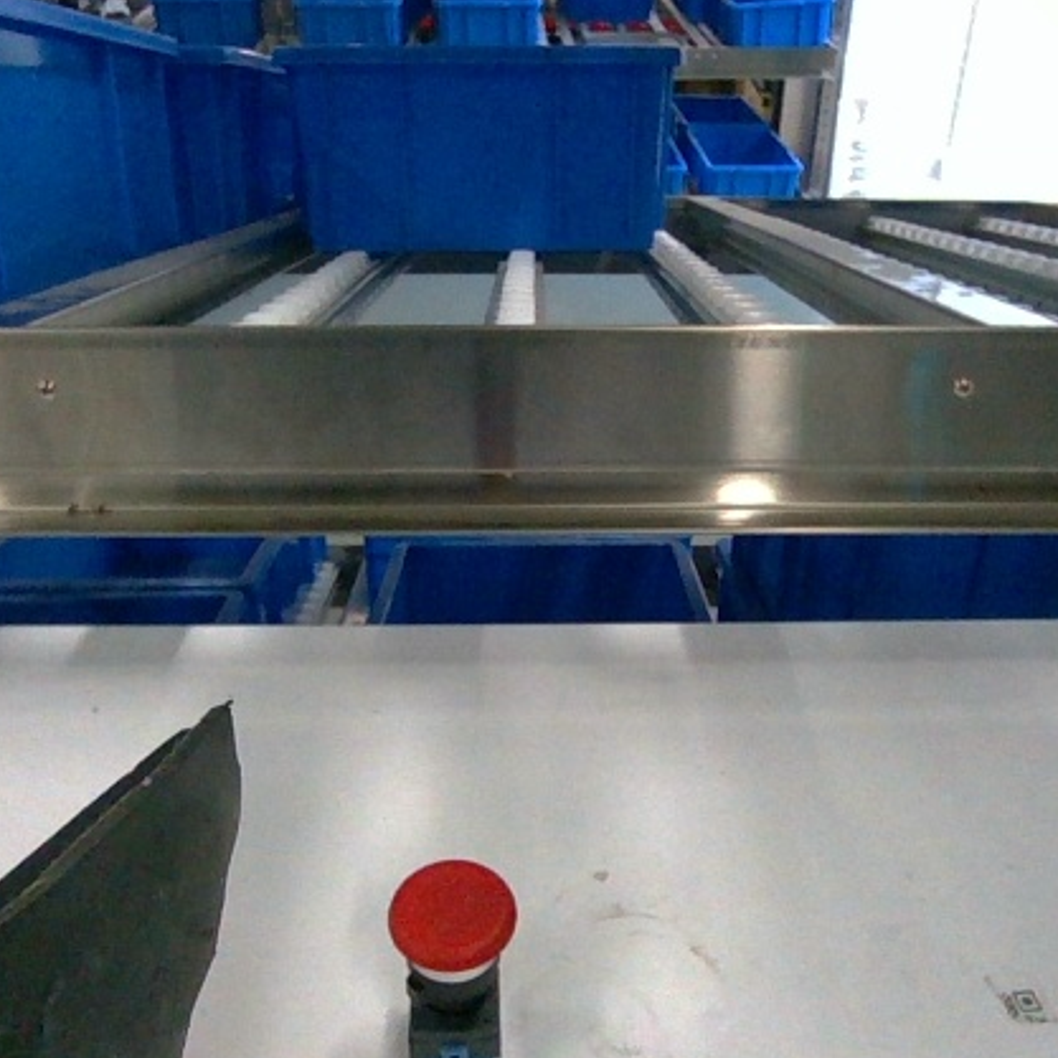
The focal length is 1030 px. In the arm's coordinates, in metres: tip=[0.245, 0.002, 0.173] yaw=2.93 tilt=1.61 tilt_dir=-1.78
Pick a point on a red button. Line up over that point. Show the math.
Red button: pixel (452, 960)
Spot straight below the gripper: below the picture
Error right in the picture ≈ -0.038 m
Error up in the picture ≈ 0.123 m
Picture right, in the arm's axes = (cos(yaw), sin(yaw)) = (cos(2.93), sin(2.93)) = (-0.978, 0.210)
Picture up, in the arm's axes = (-sin(yaw), cos(yaw)) = (-0.210, -0.978)
Move = error right × picture right + error up × picture up = -0.038 × (-0.978, 0.210) + 0.123 × (-0.210, -0.978) = (0.011, -0.128) m
Goal = tip + move = (0.245, 0.002) + (0.011, -0.128) = (0.256, -0.126) m
Length of the move = √(0.011² + (-0.128)²) = 0.128 m
Already lined up (within 0.02 m)? 0.128 ≥ 0.02, so no
